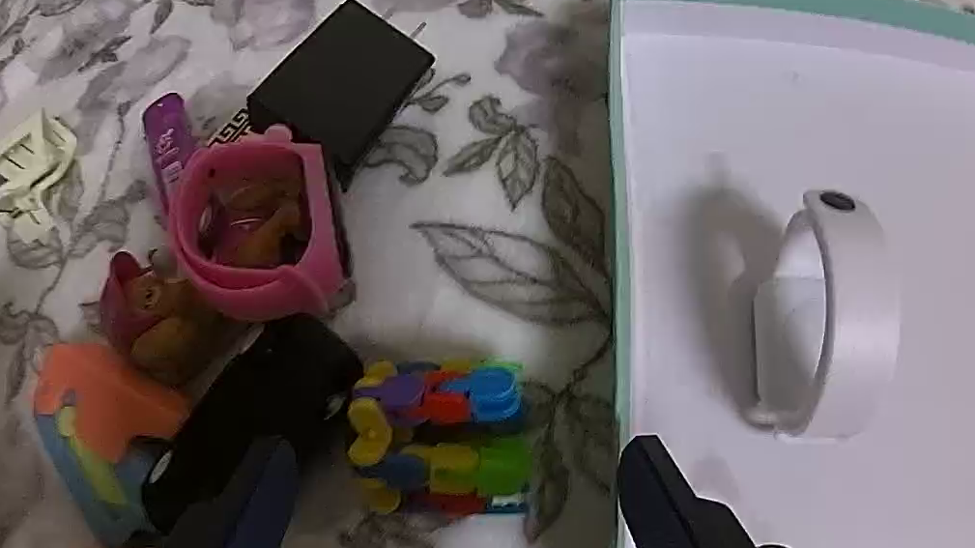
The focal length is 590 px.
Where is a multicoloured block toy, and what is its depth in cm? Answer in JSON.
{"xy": [473, 472], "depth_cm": 12.9}
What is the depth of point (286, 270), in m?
0.138
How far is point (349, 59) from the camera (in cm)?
17.8
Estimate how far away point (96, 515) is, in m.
0.157
